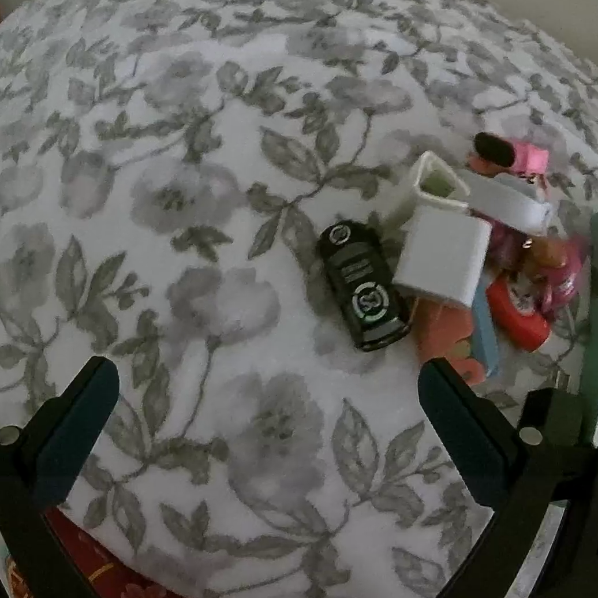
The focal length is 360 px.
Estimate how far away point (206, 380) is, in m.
0.19
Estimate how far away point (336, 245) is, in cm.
19.2
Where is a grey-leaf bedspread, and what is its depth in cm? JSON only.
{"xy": [124, 178], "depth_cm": 23.7}
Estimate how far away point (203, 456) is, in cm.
17.0
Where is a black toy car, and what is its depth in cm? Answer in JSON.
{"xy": [359, 275], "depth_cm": 17.5}
